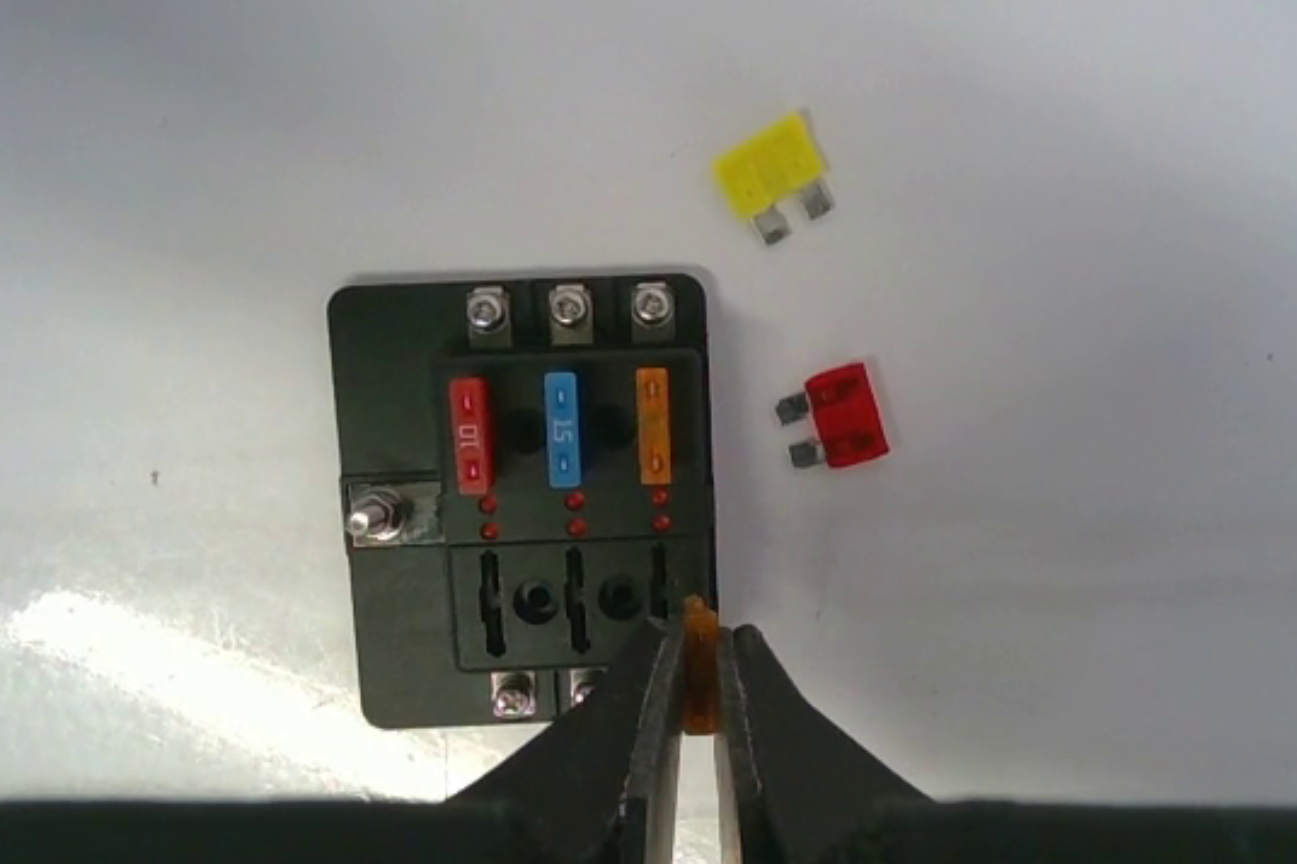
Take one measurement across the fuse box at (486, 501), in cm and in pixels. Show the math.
Real span ≈ 6.9 cm
Edge pixels: (342, 508), (712, 492)
Span in pixels = √((712 − 342)² + (508 − 492)²) = 370 px
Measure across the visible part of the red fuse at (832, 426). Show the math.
Real span ≈ 1.8 cm
Edge pixels: (817, 375), (844, 466)
Span in pixels = √((844 − 817)² + (466 − 375)²) = 95 px
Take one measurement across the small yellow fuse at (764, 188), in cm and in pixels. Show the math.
Real span ≈ 1.9 cm
Edge pixels: (731, 208), (818, 156)
Span in pixels = √((818 − 731)² + (208 − 156)²) = 101 px
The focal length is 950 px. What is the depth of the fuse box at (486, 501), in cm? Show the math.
Distance = focal length × real span ÷ span in pixels = 950 × 6.9 ÷ 370 = 17.7 cm
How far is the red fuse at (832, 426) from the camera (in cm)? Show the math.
Distance = focal length × real span ÷ span in pixels = 950 × 1.8 ÷ 95 = 18.0 cm
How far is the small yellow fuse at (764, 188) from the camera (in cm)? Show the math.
Distance = focal length × real span ÷ span in pixels = 950 × 1.9 ÷ 101 = 17.9 cm
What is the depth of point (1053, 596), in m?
0.196
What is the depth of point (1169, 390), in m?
0.191
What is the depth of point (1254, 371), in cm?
19.1
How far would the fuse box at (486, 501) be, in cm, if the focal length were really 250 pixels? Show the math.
Distance = focal length × real span ÷ span in pixels = 250 × 6.9 ÷ 370 = 4.7 cm
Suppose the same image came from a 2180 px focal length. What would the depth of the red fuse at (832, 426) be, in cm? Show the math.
Distance = focal length × real span ÷ span in pixels = 2180 × 1.8 ÷ 95 = 41.3 cm
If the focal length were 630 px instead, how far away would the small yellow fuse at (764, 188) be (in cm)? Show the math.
Distance = focal length × real span ÷ span in pixels = 630 × 1.9 ÷ 101 = 11.9 cm
